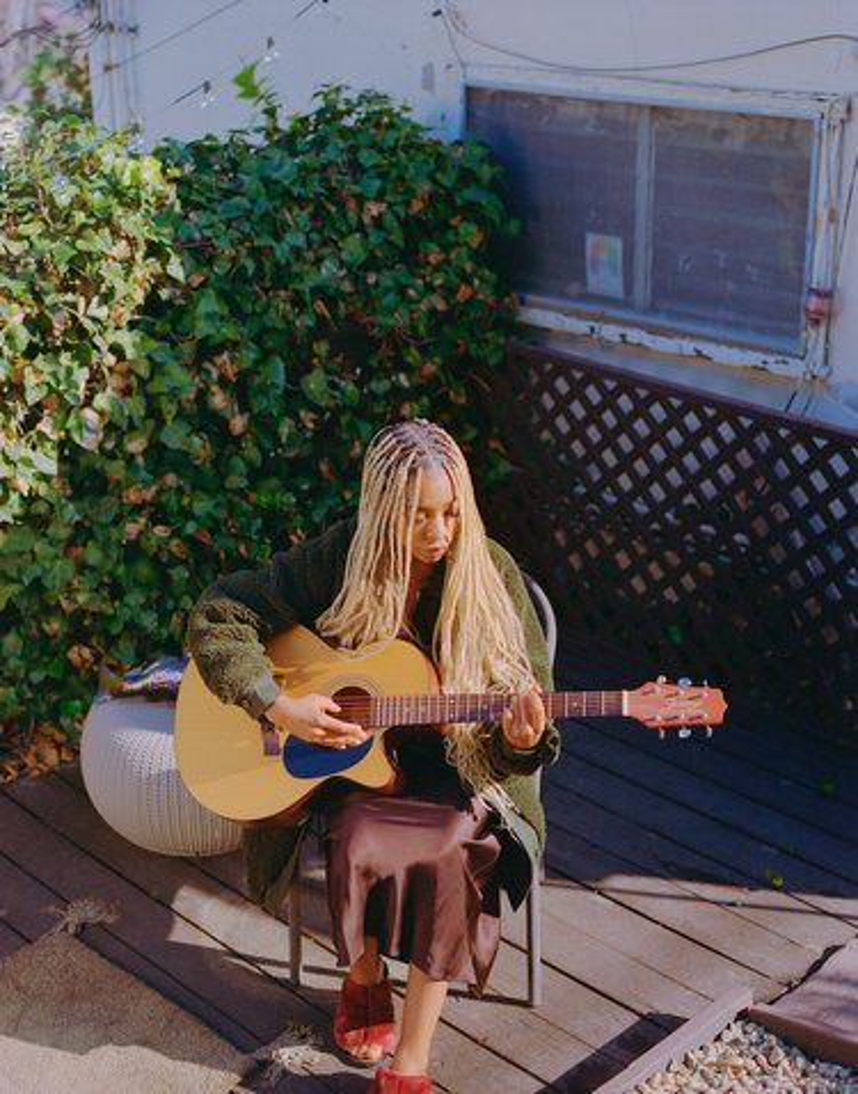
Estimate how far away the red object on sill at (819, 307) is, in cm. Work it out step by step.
Opposite edges: (816, 288), (816, 327)
Real size ≈ 12.9 cm
Size in the image = 327 - 288 = 39 px
Focal length ≈ 1650 px
Distance from the camera = focal length · real size / size in the image = 1650 · 12.9 / 39 = 545.8 cm
